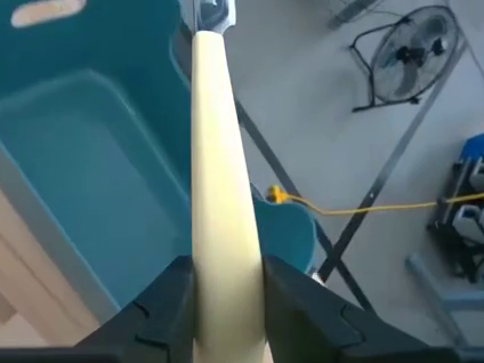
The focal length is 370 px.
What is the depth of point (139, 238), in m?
0.357
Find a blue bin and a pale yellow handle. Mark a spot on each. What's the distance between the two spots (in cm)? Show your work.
Blue bin: pixel (72, 85), depth ≈ 35.2 cm
Pale yellow handle: pixel (227, 257), depth ≈ 10.1 cm
Difference across the image ≈ 18.2 cm
Depth difference = 35.2 − 10.1 = 25.1 cm
Total distance = √(difference across the image² + depth difference²) = √(18.2² + 25.1²) = 31.0 cm
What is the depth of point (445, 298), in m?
2.348
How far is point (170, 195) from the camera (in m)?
0.386
